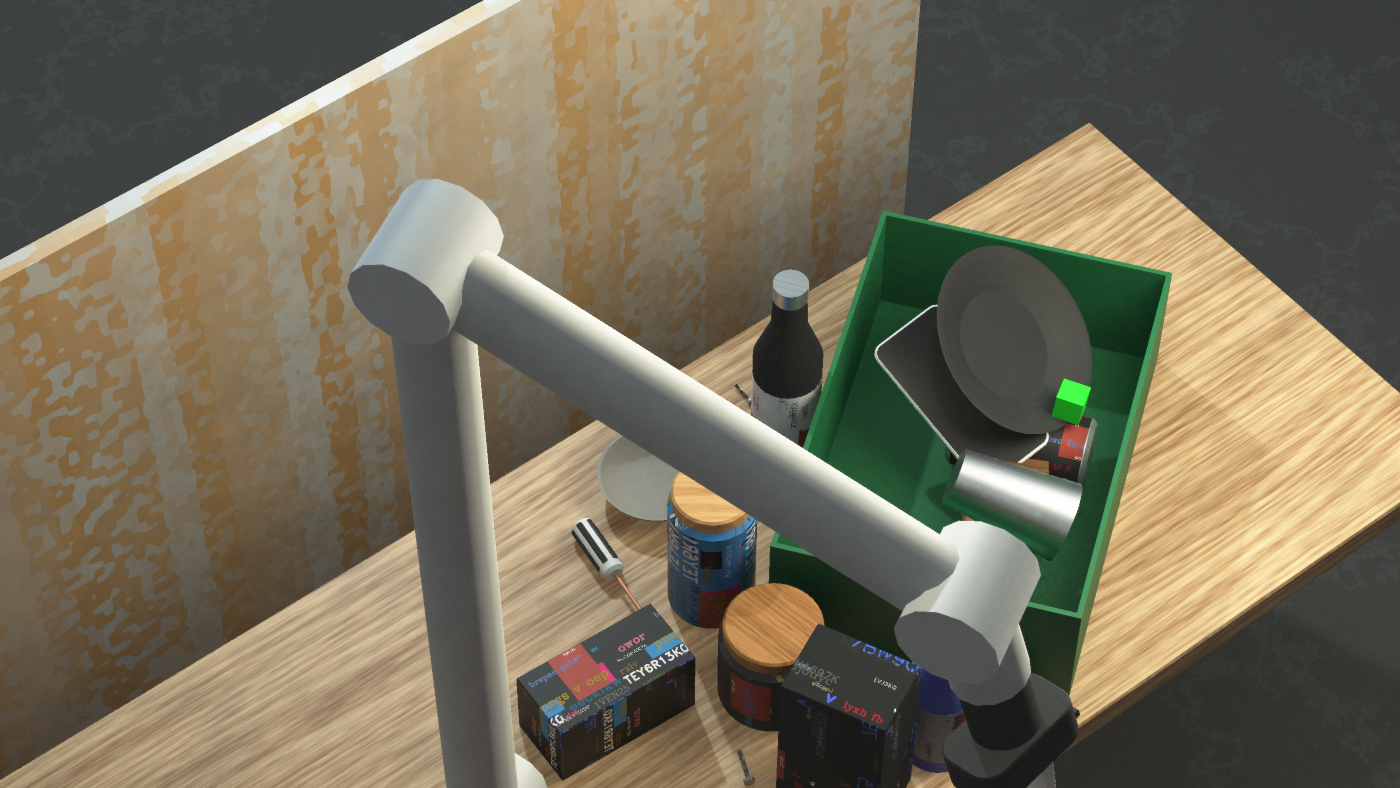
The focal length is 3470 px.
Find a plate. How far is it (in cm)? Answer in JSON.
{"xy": [1011, 337], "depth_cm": 298.8}
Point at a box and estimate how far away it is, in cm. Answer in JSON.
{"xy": [847, 716], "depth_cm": 268.4}
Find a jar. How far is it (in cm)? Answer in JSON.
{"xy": [762, 650], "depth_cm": 280.0}
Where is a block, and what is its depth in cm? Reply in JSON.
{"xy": [1071, 401], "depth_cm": 295.1}
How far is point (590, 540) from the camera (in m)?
2.962
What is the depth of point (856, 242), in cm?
369.1
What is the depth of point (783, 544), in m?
2.839
